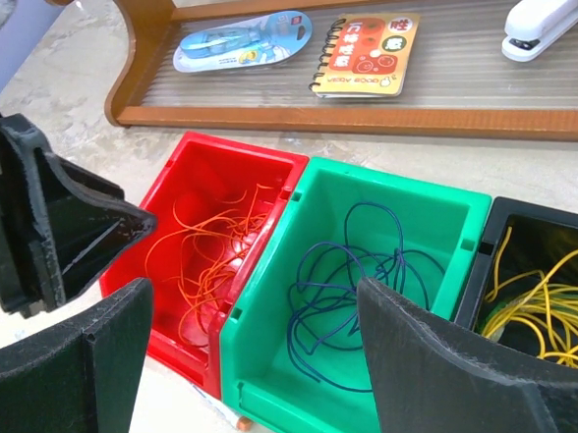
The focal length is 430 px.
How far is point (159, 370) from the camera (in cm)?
36.4
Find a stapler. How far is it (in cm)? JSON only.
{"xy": [536, 27], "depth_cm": 32.1}
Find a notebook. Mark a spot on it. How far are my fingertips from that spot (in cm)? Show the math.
Where the fingertips would meet: at (253, 286), depth ≈ 15.0 cm
Notebook: at (362, 71), depth ≈ 39.2 cm
Ahead = object depth - fingertip depth = 39.2 - 15.0 = 24.2 cm
Right of the fingertips ≈ 9.7 cm
Down from the fingertips ≈ -17.3 cm
Distance = √(ahead² + right² + down²) = √(24.2² + 9.7² + (-17.3)²) = 31.3 cm
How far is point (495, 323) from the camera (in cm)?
25.2
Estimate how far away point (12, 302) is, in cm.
20.3
